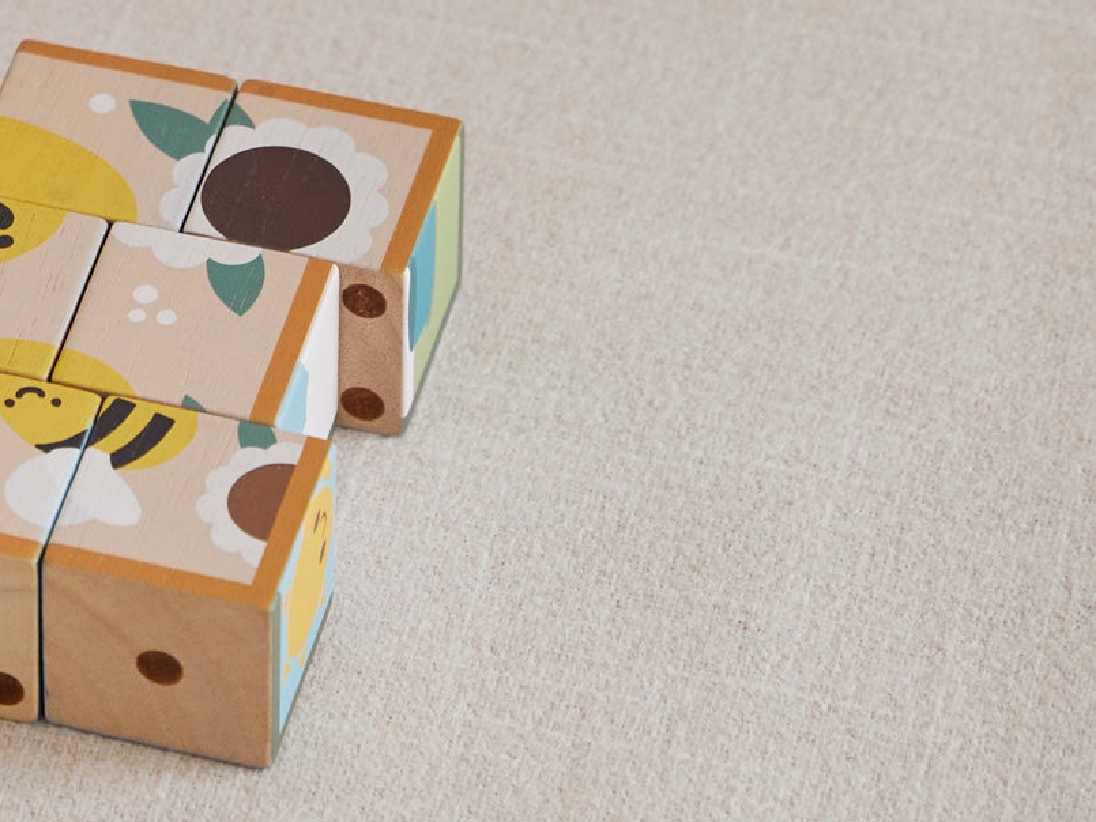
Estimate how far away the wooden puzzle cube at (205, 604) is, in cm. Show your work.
Edges: (189, 410), (189, 752)
True size ≈ 5.7 cm
Size in the image = 752 − 410 = 342 px
Focal length ≈ 6980 px
Depth = focal length × true size ÷ size in the image = 6980 × 5.7 ÷ 342 = 116.3 cm
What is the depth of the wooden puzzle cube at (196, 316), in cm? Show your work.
Edges: (80, 298), (337, 353)
True size ≈ 4.5 cm
Size in the image = √((337 − 80)² + (353 − 298)²) = 263 px
Depth = focal length × true size ÷ size in the image = 6980 × 4.5 ÷ 263 = 119.4 cm
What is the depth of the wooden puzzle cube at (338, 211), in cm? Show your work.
Edges: (345, 96), (345, 426)
True size ≈ 5.8 cm
Size in the image = 426 − 96 = 330 px
Depth = focal length × true size ÷ size in the image = 6980 × 5.8 ÷ 330 = 122.7 cm
